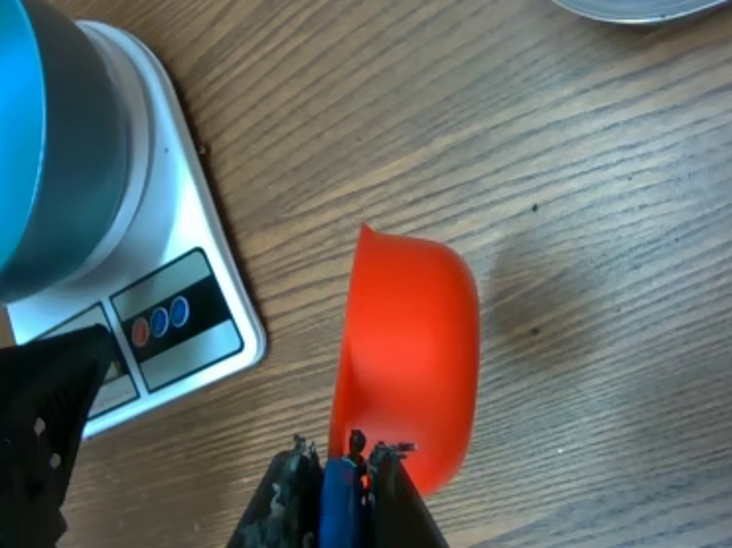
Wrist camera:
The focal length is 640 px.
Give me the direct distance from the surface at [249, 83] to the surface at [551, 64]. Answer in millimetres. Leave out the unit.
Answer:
150
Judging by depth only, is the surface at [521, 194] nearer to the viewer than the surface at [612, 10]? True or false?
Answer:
false
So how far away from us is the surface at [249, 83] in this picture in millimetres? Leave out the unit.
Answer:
325
